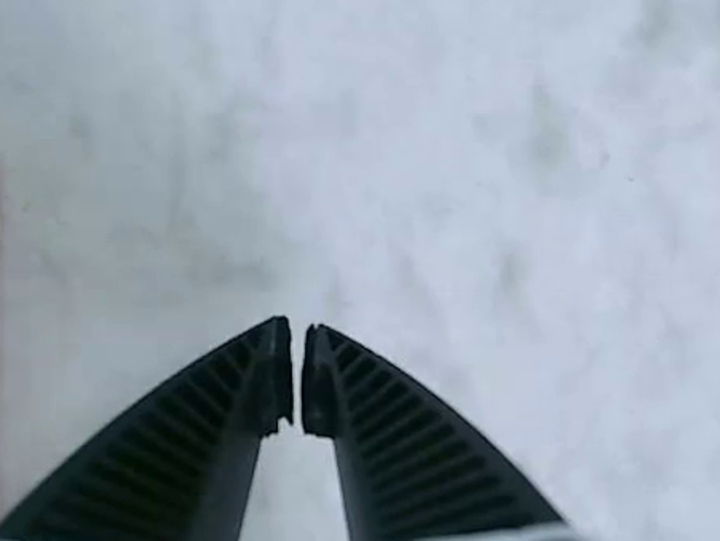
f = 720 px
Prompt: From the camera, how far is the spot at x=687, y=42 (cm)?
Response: about 14.7 centimeters

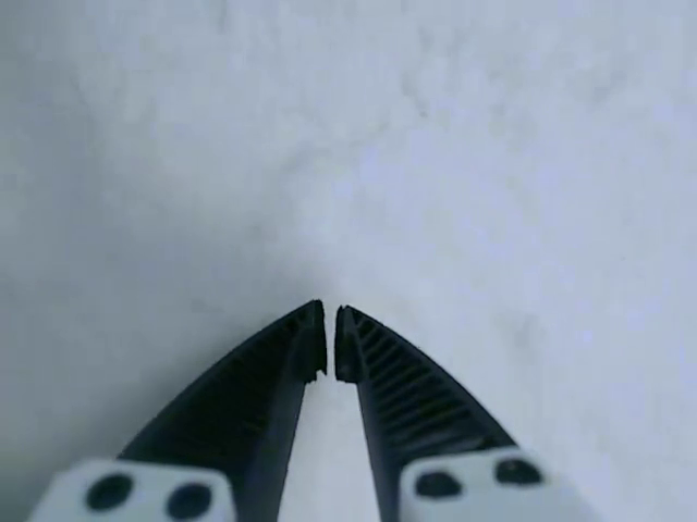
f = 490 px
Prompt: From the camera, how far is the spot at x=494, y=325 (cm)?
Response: about 16.4 centimeters

